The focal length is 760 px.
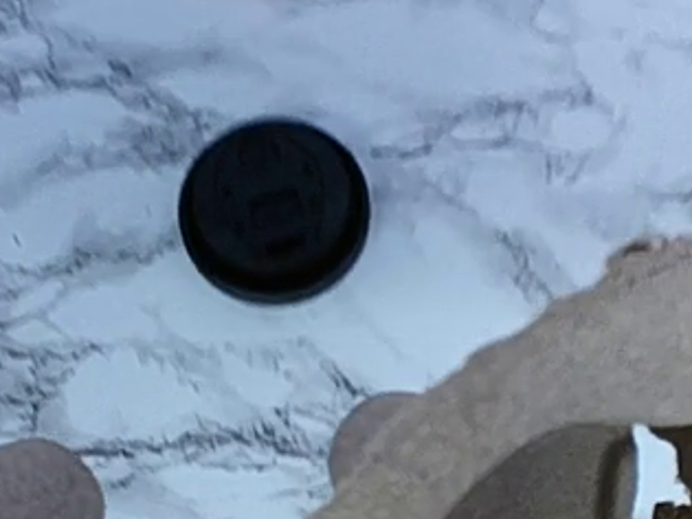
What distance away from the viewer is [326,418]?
33.5 cm

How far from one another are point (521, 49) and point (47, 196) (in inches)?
10.36

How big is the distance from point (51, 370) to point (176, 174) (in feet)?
0.376

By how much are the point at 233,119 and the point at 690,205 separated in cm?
24.1

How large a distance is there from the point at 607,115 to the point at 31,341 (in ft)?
1.032

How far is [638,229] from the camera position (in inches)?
14.34

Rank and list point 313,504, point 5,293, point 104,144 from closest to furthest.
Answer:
point 313,504 → point 5,293 → point 104,144

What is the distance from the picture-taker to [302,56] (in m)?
0.391

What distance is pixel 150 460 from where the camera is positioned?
327mm

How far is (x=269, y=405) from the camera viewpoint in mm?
336

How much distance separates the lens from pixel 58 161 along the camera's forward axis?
0.371 metres

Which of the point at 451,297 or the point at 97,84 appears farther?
the point at 97,84

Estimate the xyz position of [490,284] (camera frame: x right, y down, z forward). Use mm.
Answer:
(68, 12, 355)

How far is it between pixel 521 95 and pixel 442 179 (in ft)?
0.216

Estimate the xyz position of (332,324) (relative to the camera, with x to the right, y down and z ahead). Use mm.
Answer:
(-6, 30, 348)

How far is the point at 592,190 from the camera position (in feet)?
1.213

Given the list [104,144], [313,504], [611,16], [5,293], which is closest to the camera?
[313,504]

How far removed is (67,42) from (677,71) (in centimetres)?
34.5

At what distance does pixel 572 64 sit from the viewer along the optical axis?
1.287 feet

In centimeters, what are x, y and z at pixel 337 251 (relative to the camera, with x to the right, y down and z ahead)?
(-0.4, -0.3, 33.8)

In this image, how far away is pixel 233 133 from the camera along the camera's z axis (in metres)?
0.351

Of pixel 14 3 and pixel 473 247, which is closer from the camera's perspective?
pixel 473 247
